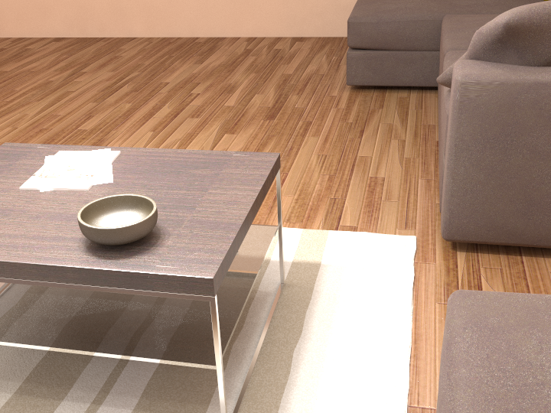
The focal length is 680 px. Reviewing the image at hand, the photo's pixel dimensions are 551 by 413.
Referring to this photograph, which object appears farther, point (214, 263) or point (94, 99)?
point (94, 99)

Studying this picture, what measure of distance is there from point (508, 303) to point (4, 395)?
5.11 ft

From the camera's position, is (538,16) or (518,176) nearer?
(538,16)

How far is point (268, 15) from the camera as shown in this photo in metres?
6.71

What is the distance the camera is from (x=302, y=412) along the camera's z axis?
2.02 m

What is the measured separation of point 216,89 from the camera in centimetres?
522

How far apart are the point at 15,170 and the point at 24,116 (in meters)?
2.62

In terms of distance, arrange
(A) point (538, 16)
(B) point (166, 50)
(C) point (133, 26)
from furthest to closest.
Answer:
(C) point (133, 26) > (B) point (166, 50) > (A) point (538, 16)

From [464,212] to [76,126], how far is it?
2.82 meters

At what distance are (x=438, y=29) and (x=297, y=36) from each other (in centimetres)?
231

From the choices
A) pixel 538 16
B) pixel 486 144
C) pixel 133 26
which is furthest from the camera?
pixel 133 26

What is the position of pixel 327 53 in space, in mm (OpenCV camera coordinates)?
(456, -1351, 6073)

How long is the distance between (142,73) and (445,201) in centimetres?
367

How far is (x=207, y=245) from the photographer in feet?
6.03

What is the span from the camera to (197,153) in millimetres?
2466

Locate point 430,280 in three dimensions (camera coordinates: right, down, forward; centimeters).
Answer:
(61, 29, 268)

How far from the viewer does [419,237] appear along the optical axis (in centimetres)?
299

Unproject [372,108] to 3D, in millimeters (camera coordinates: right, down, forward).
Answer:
(654, -665, 4641)

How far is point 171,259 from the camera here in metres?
1.78

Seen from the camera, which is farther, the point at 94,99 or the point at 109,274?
the point at 94,99

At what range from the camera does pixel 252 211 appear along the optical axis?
2061 millimetres

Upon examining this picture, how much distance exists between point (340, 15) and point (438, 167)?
3320 mm

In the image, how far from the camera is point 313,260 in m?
2.83
